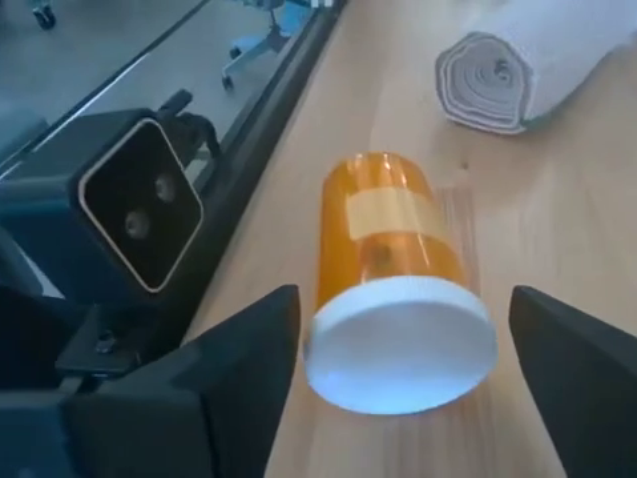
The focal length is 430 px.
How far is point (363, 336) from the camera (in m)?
0.090
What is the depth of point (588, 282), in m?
0.138
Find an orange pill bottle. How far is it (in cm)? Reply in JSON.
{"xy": [402, 346], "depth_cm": 9.2}
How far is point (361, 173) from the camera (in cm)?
12.6
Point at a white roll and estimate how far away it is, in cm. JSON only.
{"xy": [528, 52], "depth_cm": 17.6}
